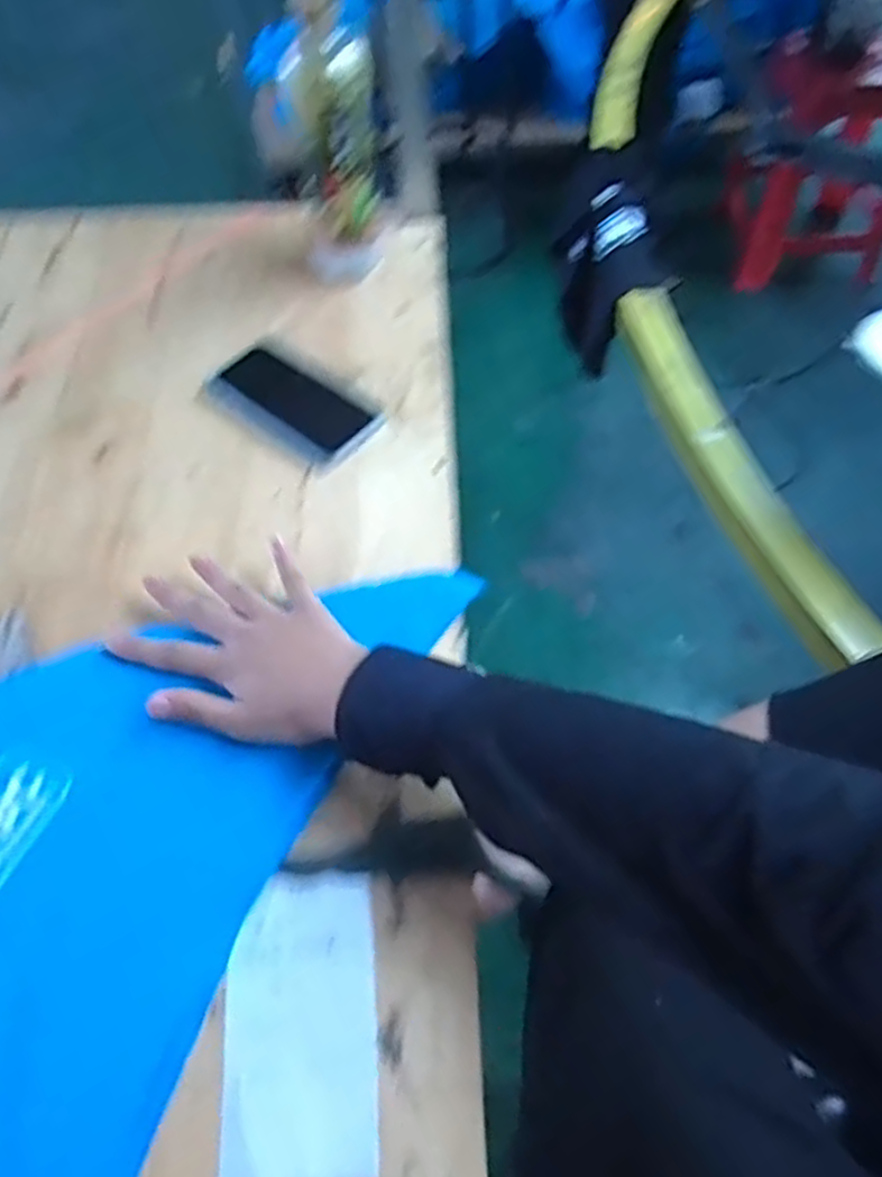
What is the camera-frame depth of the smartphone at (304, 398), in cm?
66.0
